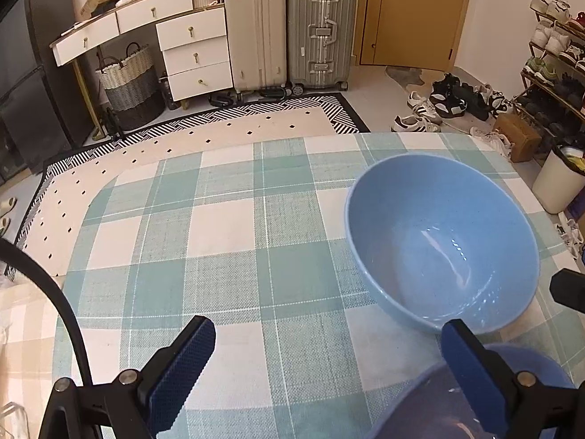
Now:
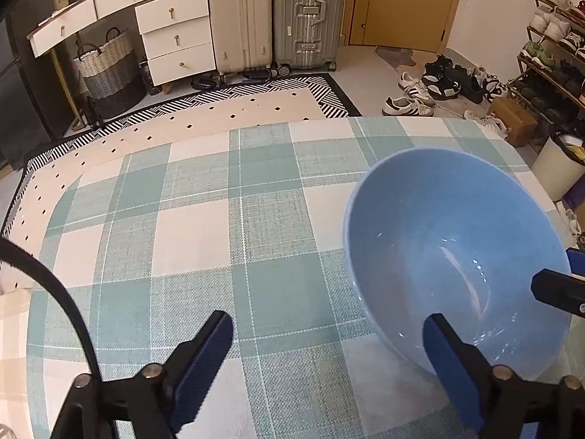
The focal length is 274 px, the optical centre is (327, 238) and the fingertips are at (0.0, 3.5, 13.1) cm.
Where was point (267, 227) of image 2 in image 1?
[286, 220]
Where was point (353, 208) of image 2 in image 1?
[350, 200]
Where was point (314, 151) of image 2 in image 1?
[325, 161]
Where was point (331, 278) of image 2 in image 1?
[337, 260]
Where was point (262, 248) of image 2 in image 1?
[282, 236]
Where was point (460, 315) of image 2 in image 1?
[444, 287]
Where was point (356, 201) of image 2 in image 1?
[353, 195]
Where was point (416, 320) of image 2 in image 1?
[408, 293]
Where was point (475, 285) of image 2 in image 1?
[456, 264]
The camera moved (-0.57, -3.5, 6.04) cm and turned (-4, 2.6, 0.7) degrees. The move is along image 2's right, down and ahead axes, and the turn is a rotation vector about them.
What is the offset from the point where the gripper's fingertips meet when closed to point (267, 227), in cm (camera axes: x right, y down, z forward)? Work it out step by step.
Match in image 1: (286, 220)
Lens distortion: small
Corrected for the turn = (286, 220) rotated by (4, -2.6, -0.7) degrees = (273, 201)
Shift in y = 201 − 227 = -26 px
Pixels from centre = 201 − 238 = -37 px
Depth = (focal length × move down − pixels from centre × move ahead) / shift = (274 × (-3.5) − (-37) × 6.04) / (-26) = (-959 − (-223.48)) / (-26) = -735.52 / (-26) = 28.3 cm
Right of the camera = (x − centre x) × depth / focal length = (267 − 327) × 28.3 / 274 = -6.2 cm
Down from the camera = (y − centre y) × depth / focal length = (227 − 238) × 28.3 / 274 = -1.1 cm
Offset = (right, down, depth) − fingertips = (-6.2, -1.1, 28.3) − (0.0, 3.5, 13.1) = (-6.2, -4.6, 15.2) cm
Between the fingers? no
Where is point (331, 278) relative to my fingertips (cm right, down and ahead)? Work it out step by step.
Match in image 1: (337, 260)
Lens distortion: small
Corrected for the turn = (337, 260) rotated by (4, -2.6, -0.7) degrees = (325, 241)
Shift in y = 241 − 278 = -37 px
Pixels from centre = 241 − 238 = 3 px
Depth = (focal length × move down − pixels from centre × move ahead) / shift = (274 × (-3.5) − 3 × 6.04) / (-37) = (-959 − 18.12) / (-37) = -977.12 / (-37) = 26.4 cm
Right of the camera = (x − centre x) × depth / focal length = (331 − 327) × 26.4 / 274 = 0.4 cm
Down from the camera = (y − centre y) × depth / focal length = (278 − 238) × 26.4 / 274 = 3.9 cm
Offset = (right, down, depth) − fingertips = (0.4, 3.9, 26.4) − (0.0, 3.5, 13.1) = (0.4, 0.4, 13.3) cm
Between the fingers? no
